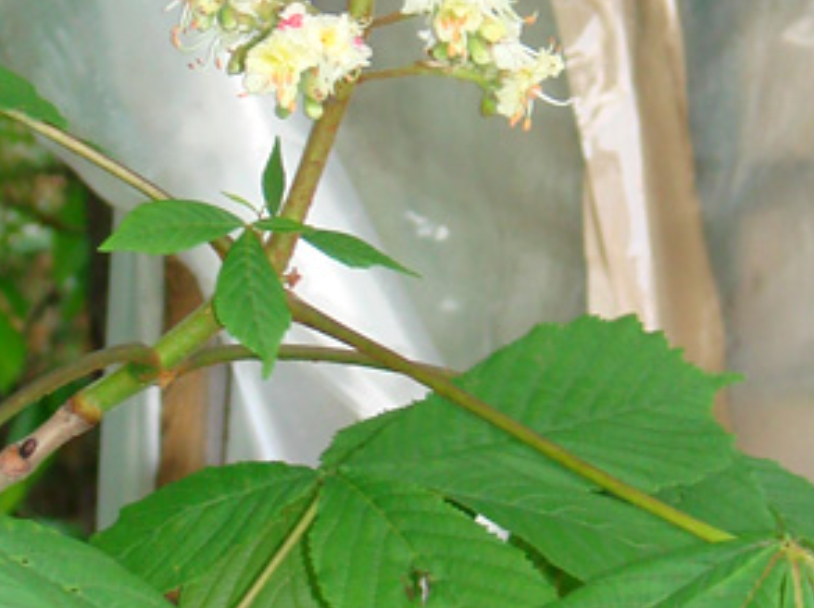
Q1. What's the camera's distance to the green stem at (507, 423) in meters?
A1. About 0.764 meters

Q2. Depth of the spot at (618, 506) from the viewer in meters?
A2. About 0.777 meters

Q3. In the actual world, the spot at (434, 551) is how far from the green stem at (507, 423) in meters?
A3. About 0.038 meters

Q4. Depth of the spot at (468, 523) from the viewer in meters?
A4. About 0.772 meters

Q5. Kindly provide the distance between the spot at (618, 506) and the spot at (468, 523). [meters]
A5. About 0.040 meters

